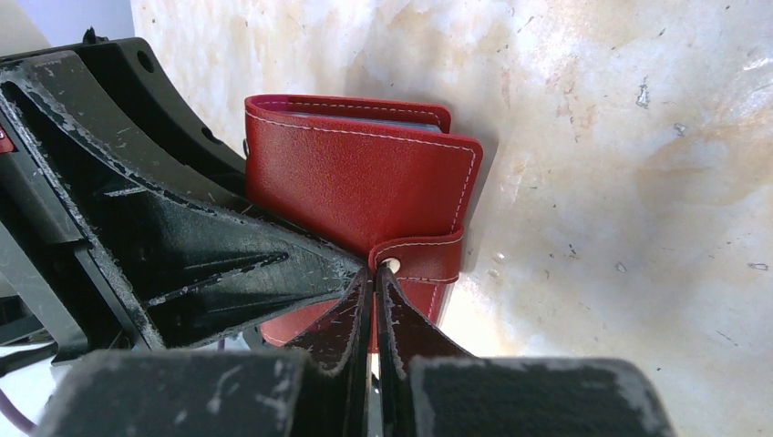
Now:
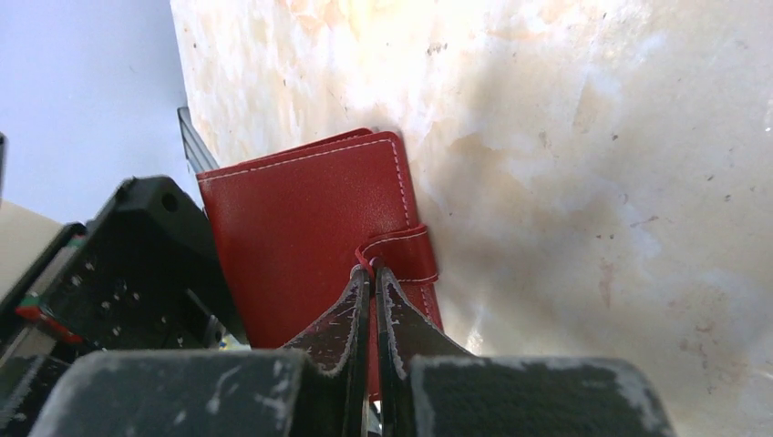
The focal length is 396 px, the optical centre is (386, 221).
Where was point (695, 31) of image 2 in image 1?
out of view
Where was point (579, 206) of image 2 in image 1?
[484, 32]
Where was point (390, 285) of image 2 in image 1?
on the gripper
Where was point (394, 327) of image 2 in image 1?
on the gripper
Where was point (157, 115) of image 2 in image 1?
hidden
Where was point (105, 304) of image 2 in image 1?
moved
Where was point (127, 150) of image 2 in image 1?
hidden
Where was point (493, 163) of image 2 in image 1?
[422, 24]
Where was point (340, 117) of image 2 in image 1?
[298, 37]
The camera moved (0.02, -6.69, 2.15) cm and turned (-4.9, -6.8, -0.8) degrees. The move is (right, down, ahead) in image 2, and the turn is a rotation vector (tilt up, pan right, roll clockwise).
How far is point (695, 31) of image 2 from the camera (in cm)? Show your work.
In image 1: out of view, so can't triangulate
Depth by eye ≈ 6.8 cm
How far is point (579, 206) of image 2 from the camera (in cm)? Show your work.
In image 1: (484, 32)
Lens distortion: small
Without the rotation = (484, 32) rotated by (4.9, 6.8, 0.8) degrees = (545, -18)
Disparity in y = -18 - 206 = -224 px
Pixels from centre = -18 - 221 = -239 px
Depth = (focal length · move down - pixels from centre · move ahead) / disparity = (396 · (-6.69) - (-239) · 2.15) / (-224) = (-2649.24 - (-513.85)) / (-224) = -2135.39 / (-224) = 9.5 cm
